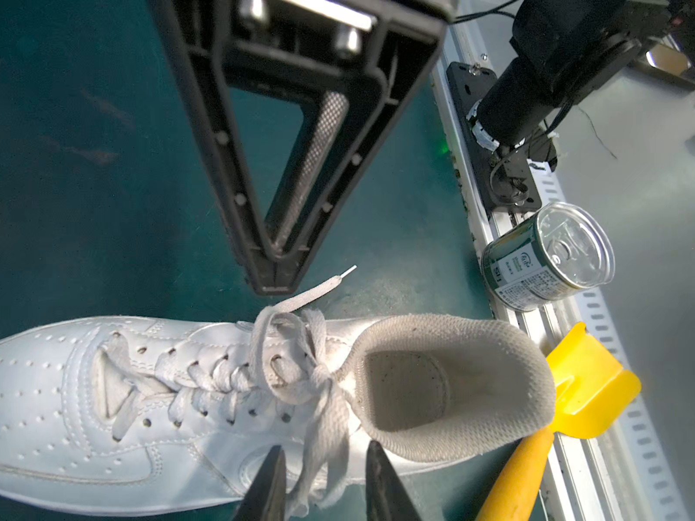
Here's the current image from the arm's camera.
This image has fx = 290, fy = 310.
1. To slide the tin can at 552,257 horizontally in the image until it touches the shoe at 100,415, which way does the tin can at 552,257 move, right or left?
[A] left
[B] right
[A] left
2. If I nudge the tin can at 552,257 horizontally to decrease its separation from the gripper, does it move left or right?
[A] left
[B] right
[A] left
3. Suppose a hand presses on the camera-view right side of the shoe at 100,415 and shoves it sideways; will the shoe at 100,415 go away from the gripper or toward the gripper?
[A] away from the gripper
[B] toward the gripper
[A] away from the gripper
